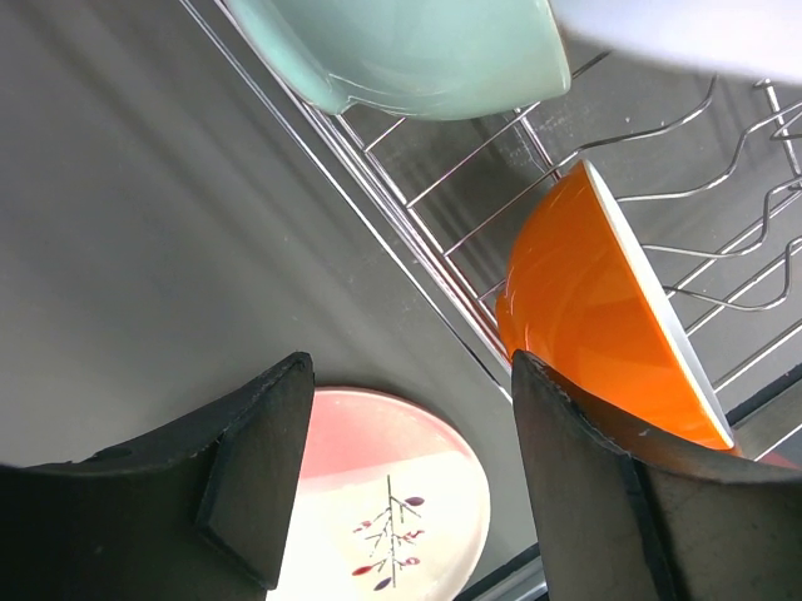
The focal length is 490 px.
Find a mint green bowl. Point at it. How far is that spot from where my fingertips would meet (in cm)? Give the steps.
Where the fingertips would meet: pixel (410, 364), depth ~ 14.9 cm
Mint green bowl: pixel (424, 59), depth ~ 10.5 cm
Ahead = object depth - fingertip depth = 10.5 - 14.9 = -4.4 cm
Right of the fingertips ~ 0.3 cm
Down from the fingertips ~ -7.1 cm
Straight-line distance = sqrt(ahead**2 + right**2 + down**2) = sqrt((-4.4)**2 + 0.3**2 + (-7.1)**2) = 8.4 cm
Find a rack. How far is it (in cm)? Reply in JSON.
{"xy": [446, 251], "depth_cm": 24.9}
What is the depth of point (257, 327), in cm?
24.1
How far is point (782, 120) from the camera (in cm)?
26.6
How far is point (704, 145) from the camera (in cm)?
26.1
